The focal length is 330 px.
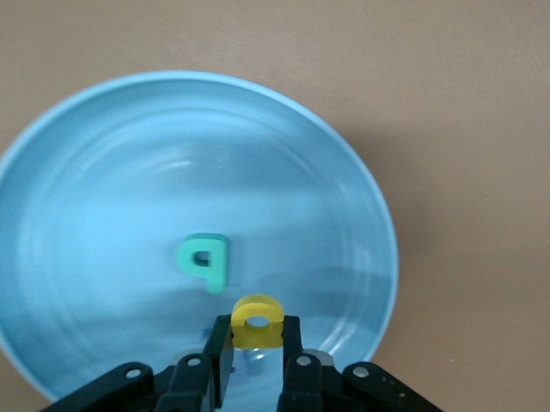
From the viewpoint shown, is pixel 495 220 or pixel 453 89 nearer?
pixel 453 89

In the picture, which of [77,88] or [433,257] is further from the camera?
[433,257]

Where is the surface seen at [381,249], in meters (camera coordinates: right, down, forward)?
(0.051, 0.019, 0.163)

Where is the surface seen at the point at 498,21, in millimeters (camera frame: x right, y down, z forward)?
(107, -92, 160)

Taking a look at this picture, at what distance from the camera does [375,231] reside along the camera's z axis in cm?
16.1

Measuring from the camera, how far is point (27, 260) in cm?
16.0

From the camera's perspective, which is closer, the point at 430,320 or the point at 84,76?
the point at 84,76

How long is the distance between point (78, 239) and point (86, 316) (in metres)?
0.043

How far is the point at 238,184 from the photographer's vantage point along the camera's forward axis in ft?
0.540

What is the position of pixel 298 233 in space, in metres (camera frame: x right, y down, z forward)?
(0.011, 0.012, 0.172)

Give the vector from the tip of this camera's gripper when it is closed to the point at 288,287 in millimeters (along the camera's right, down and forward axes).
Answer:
(16, -20, 17)

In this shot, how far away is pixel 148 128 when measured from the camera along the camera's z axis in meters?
0.151

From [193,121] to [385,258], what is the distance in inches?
4.43

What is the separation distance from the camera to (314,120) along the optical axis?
141mm

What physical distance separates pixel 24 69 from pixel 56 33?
0.022 m

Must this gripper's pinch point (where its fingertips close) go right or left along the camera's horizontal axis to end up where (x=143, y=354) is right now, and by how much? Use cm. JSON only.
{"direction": "left", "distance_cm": 6.5}

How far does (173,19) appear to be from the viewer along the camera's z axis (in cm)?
15.1

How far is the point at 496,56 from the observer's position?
164 mm

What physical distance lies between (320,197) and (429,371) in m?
0.143

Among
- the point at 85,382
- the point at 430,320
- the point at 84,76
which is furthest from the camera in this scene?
the point at 430,320

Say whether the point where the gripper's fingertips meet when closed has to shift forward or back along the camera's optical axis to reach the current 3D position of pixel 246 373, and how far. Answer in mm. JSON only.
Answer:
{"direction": "forward", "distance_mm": 29}

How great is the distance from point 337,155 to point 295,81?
4.4 cm

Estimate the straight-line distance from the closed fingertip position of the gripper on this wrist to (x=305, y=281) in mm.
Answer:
38

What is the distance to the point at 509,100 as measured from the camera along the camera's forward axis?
0.560ft

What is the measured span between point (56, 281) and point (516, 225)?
0.252 metres

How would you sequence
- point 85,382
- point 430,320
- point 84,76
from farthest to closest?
1. point 430,320
2. point 85,382
3. point 84,76

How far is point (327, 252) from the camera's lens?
175mm
